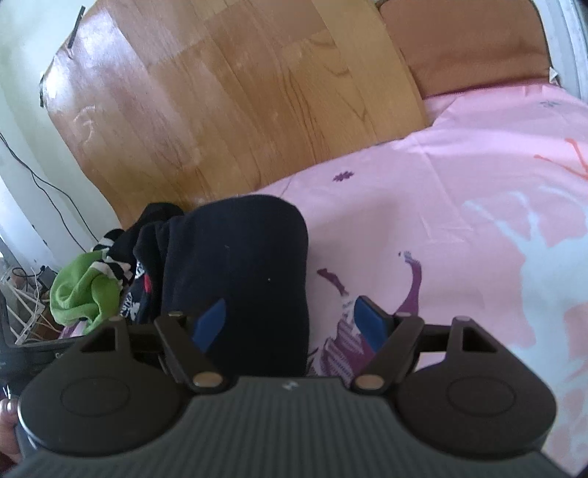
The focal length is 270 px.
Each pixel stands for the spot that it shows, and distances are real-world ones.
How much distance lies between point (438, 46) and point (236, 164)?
41.8 cm

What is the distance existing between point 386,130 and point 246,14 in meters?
0.293

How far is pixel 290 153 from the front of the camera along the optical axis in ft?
1.549

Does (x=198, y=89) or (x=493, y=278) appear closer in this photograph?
(x=493, y=278)

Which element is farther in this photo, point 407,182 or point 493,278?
point 407,182

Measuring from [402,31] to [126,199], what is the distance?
0.695 meters

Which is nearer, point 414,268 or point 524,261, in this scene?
point 524,261

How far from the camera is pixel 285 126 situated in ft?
1.435

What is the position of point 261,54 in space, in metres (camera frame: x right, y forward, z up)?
(-0.049, 0.353, 0.289)

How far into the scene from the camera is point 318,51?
1.106 feet

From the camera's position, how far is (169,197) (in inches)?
23.06

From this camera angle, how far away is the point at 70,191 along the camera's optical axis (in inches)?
24.51

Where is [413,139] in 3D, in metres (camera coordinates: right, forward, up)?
(0.193, 0.387, 0.160)

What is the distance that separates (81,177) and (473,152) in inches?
34.74

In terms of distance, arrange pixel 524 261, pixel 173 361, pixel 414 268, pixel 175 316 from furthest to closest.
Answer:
pixel 414 268 → pixel 524 261 → pixel 175 316 → pixel 173 361

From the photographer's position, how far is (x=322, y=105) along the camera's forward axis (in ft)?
1.310

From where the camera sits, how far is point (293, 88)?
38.7 cm

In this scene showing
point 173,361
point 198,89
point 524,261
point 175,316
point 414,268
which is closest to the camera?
point 173,361

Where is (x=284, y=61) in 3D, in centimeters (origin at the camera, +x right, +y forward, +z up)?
(-1.3, 35.7, 27.5)

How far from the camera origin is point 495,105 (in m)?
0.306

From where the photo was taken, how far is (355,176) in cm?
40.2

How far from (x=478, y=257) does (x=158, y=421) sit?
0.259 metres

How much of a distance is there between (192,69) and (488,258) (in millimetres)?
497
